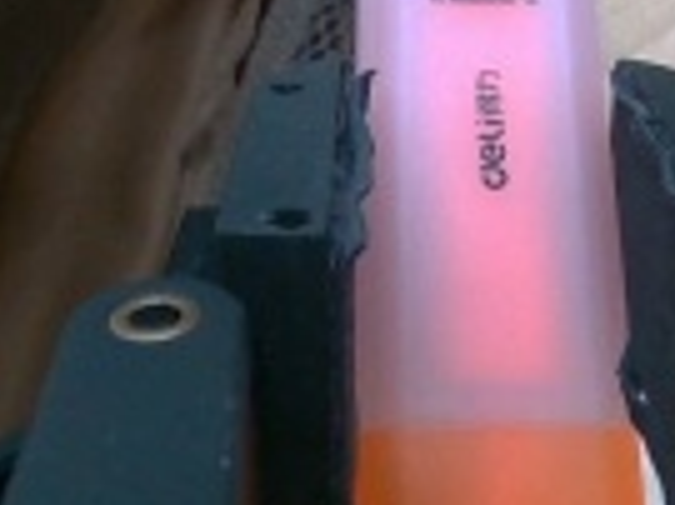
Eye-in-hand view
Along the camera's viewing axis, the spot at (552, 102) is 106mm out.
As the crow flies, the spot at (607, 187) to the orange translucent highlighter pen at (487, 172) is 12mm.
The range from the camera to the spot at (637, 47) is 255mm.
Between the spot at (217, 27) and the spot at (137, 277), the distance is 65mm.
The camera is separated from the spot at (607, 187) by 102mm.
